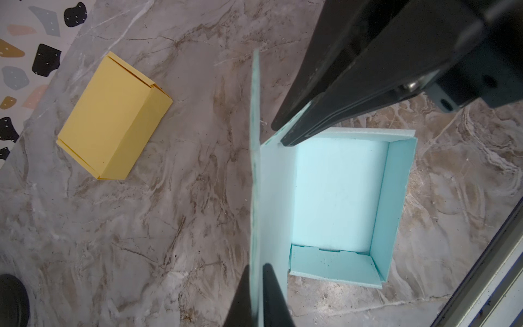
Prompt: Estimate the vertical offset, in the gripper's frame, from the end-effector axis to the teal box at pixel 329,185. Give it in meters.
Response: down: 0.031 m

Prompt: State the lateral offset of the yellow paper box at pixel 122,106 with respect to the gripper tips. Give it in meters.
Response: left: 0.193 m

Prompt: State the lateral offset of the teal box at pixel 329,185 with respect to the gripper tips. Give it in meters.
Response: right: 0.093 m

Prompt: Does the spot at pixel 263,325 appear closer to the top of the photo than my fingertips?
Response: no

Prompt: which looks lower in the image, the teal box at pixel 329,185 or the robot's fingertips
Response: the robot's fingertips

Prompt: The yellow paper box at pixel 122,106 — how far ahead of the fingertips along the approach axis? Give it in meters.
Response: 0.219 m

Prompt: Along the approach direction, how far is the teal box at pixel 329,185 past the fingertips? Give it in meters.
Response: 0.138 m

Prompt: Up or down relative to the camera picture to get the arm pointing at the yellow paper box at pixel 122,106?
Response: up

